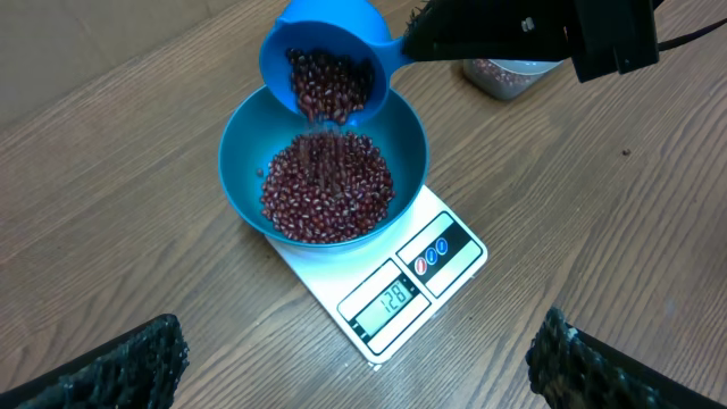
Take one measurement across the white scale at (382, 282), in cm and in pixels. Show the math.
Actual size ≈ 15.1 cm
Edge pixels: (323, 304), (442, 201)
Size in the image = √((442 - 323)² + (304 - 201)²) = 157 px
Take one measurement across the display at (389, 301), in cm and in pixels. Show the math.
Actual size ≈ 5.1 cm
Edge pixels: (363, 327), (405, 287)
Size in the image = √((405 - 363)² + (327 - 287)²) = 58 px
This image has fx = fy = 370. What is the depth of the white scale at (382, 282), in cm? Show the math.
Distance from the camera = focal length · actual size / size in the image = 370 · 15.1 / 157 = 35.6 cm
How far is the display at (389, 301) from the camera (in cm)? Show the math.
Distance from the camera = focal length · actual size / size in the image = 370 · 5.1 / 58 = 32.5 cm
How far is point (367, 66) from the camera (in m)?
0.235
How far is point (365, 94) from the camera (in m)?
0.245
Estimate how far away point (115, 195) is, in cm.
38.6
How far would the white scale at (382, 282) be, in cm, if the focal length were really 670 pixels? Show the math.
Distance from the camera = focal length · actual size / size in the image = 670 · 15.1 / 157 = 64.4 cm
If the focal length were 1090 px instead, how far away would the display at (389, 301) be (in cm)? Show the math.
Distance from the camera = focal length · actual size / size in the image = 1090 · 5.1 / 58 = 95.8 cm
